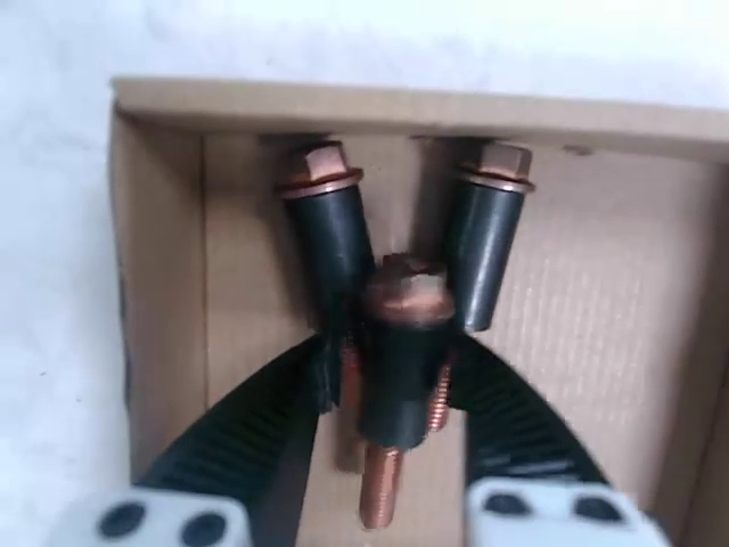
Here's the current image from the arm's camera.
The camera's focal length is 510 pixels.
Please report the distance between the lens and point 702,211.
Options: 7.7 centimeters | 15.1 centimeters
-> 15.1 centimeters
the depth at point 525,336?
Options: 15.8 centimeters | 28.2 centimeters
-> 15.8 centimeters
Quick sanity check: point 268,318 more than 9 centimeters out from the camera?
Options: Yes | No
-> Yes
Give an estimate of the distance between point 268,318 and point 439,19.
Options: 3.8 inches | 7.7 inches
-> 3.8 inches
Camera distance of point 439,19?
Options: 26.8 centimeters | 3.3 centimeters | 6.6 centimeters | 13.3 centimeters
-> 13.3 centimeters
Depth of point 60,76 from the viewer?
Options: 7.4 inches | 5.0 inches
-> 5.0 inches
